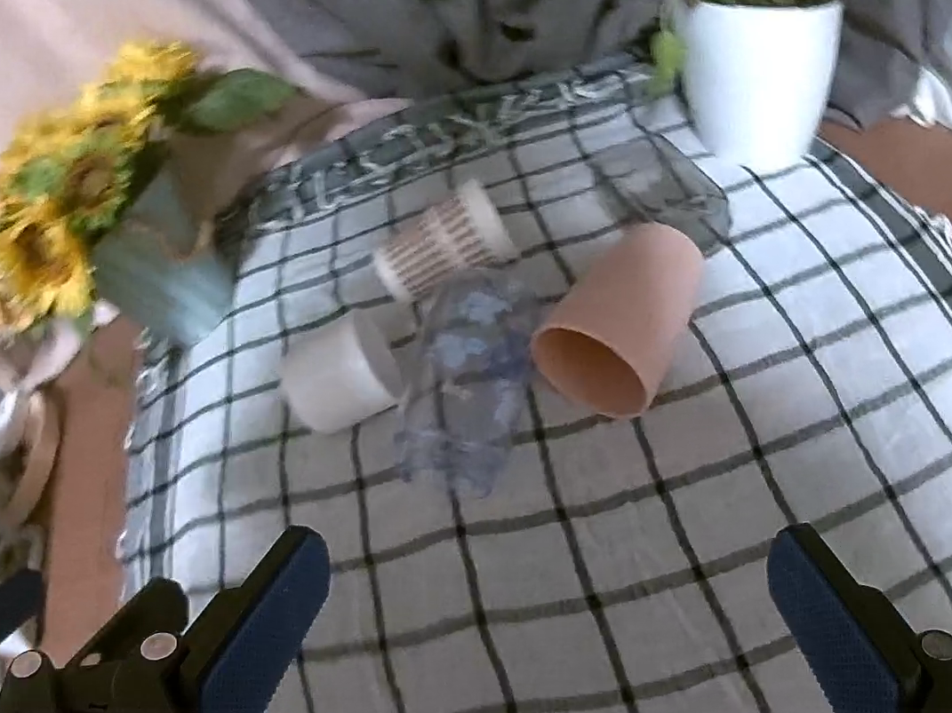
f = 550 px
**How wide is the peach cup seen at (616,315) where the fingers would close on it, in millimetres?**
63 mm

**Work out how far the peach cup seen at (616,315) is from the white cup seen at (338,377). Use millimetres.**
169 mm

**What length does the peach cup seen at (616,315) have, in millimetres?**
121 mm

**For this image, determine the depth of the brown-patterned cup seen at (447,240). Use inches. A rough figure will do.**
14 in

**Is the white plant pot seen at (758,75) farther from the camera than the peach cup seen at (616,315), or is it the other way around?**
the white plant pot

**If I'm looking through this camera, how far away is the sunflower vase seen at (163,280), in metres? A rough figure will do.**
0.39 m

